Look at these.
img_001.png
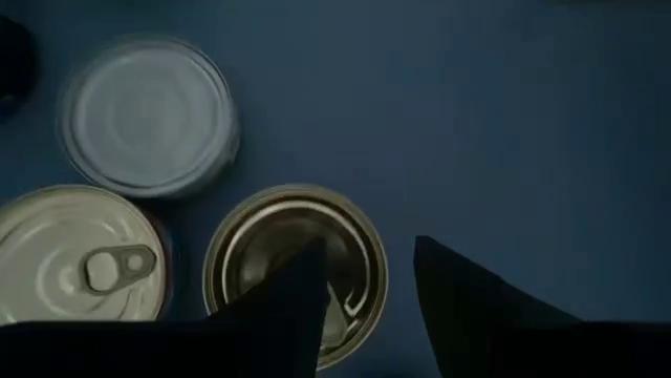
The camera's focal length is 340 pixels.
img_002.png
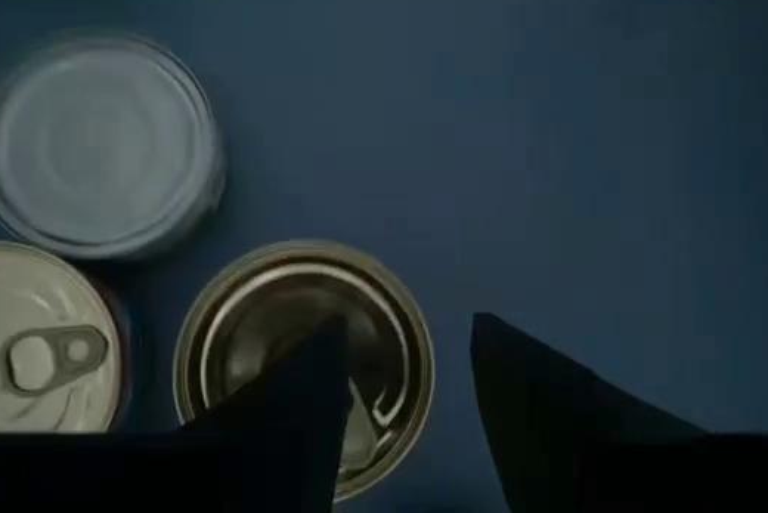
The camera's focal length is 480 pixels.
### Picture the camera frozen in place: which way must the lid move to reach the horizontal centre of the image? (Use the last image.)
right

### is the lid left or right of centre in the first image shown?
left

